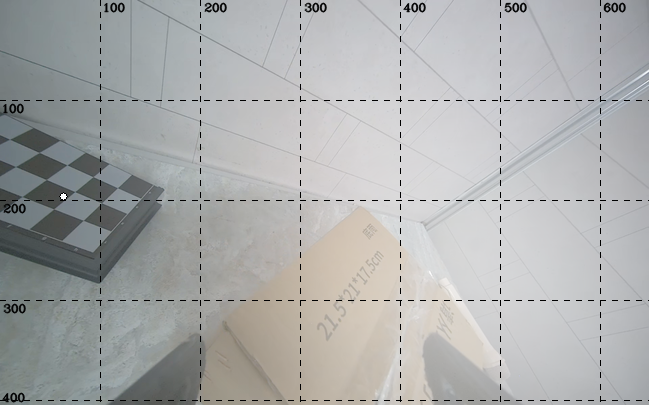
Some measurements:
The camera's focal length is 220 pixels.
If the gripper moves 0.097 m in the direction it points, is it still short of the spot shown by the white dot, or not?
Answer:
yes
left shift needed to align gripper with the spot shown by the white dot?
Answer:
yes
